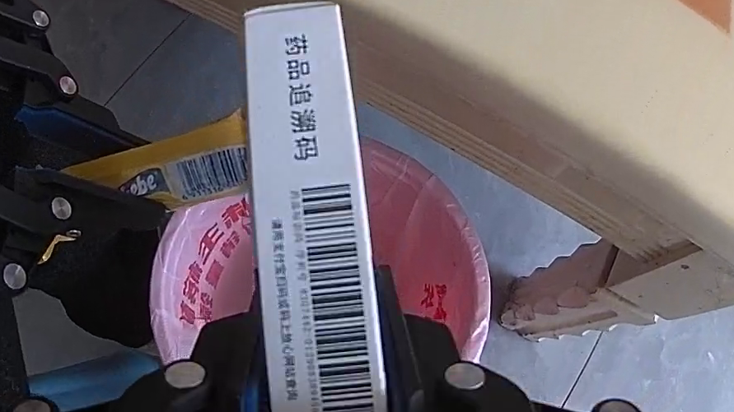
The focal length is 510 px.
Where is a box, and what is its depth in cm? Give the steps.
Pixel: (306, 168)
Opposite edges: (253, 236), (367, 225)
Size in the image = √((367 − 253)² + (236 − 225)²) = 115 px
Real size ≈ 1.9 cm
Distance from the camera = focal length × real size ÷ size in the image = 510 × 1.9 ÷ 115 = 8.4 cm
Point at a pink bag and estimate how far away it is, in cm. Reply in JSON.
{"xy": [424, 235], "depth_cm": 43.4}
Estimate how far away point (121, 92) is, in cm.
75.7
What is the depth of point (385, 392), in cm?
7.7
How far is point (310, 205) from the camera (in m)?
0.086
